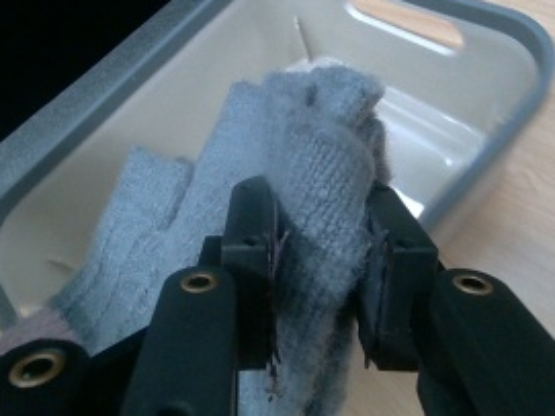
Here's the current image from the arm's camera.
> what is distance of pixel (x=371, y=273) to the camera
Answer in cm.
8.5 cm
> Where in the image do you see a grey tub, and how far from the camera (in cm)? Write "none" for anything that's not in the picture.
(x=488, y=21), 20.8 cm
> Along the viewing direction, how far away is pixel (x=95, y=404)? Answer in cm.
6.1 cm
